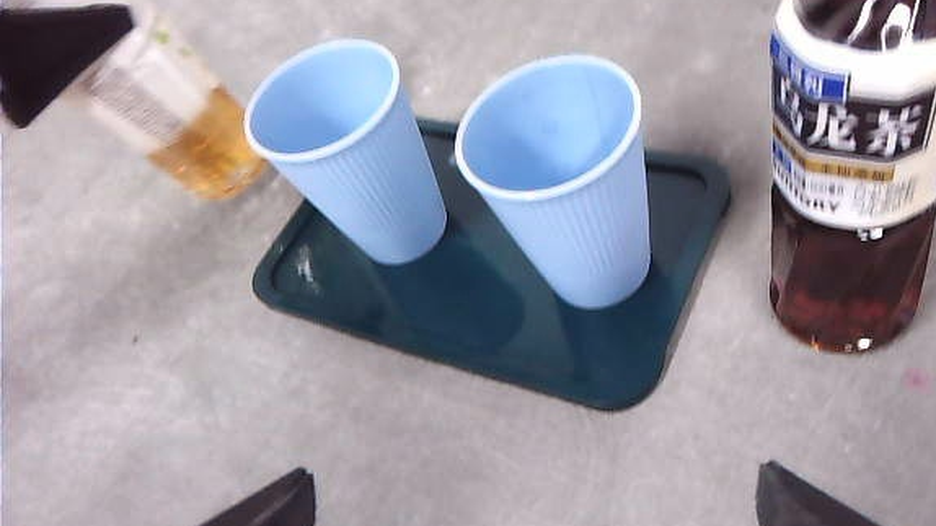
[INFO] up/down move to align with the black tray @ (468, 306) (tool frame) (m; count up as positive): -0.073
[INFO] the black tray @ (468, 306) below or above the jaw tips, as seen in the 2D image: above
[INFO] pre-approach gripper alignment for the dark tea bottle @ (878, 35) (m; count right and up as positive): 0.094, 0.070
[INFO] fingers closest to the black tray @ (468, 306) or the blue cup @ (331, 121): black tray
